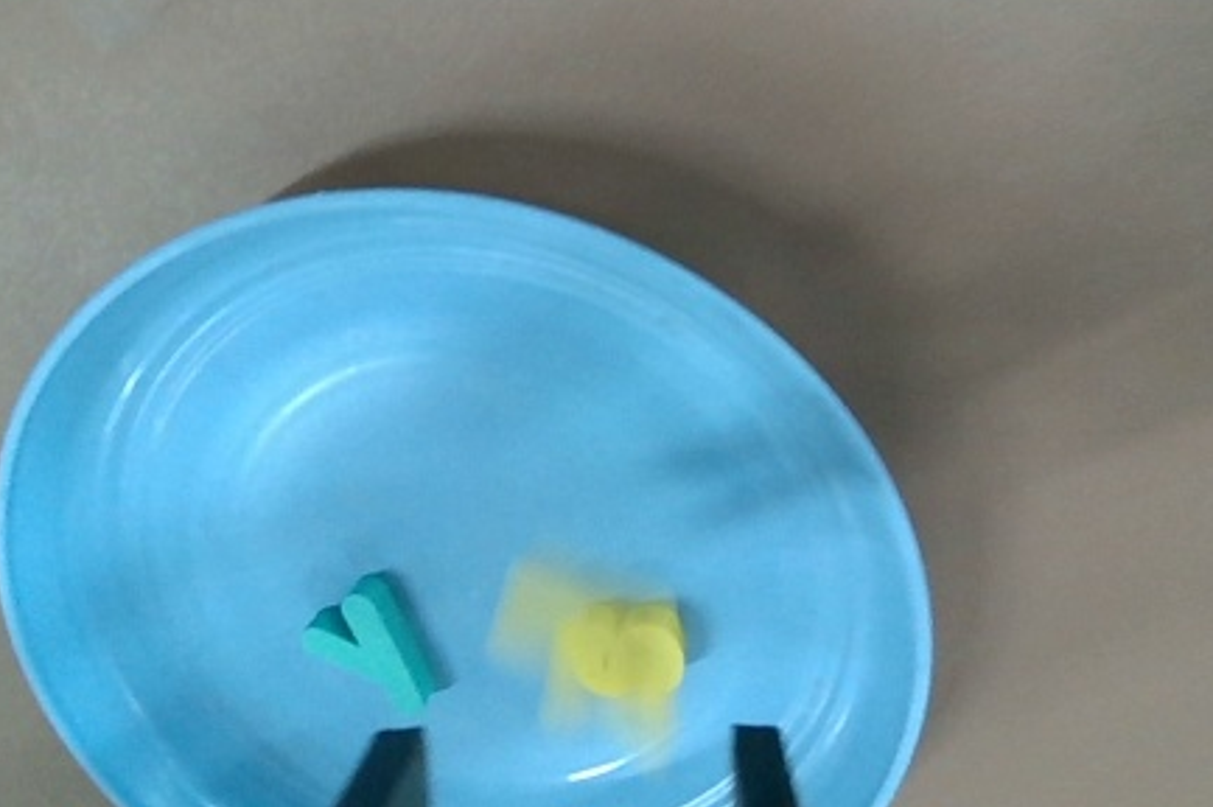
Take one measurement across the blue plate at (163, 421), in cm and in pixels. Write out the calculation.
Real size ~ 19.2 cm
Edges: (29, 381), (901, 778)
Apparent size = sqrt((901 - 29)**2 + (778 - 381)**2) = 958 px
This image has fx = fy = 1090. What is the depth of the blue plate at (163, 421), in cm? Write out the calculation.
Depth = focal length * real size / apparent size = 1090 * 19.2 / 958 = 21.8 cm
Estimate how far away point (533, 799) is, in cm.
26.4
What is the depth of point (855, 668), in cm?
22.8
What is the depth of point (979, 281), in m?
0.21
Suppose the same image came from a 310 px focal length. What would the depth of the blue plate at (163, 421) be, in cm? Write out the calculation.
Depth = focal length * real size / apparent size = 310 * 19.2 / 958 = 6.2 cm
